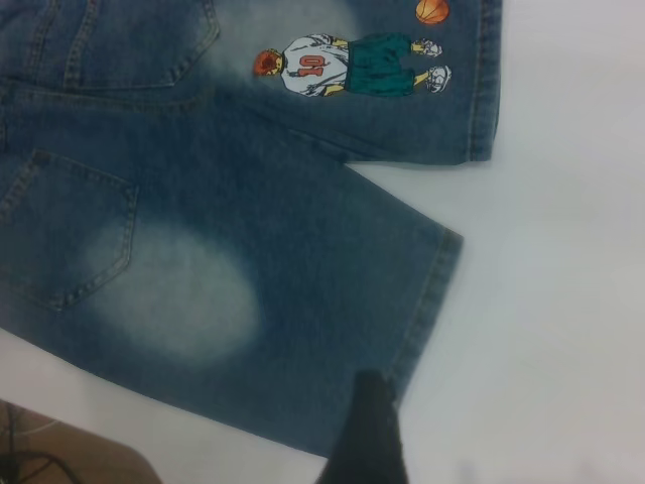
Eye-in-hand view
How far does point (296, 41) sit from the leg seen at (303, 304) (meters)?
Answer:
0.252 m.
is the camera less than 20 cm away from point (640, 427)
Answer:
No.
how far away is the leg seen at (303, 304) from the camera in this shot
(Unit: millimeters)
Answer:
484 mm.
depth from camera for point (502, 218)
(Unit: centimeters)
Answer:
48.2 cm.
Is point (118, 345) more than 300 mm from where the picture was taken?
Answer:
Yes.
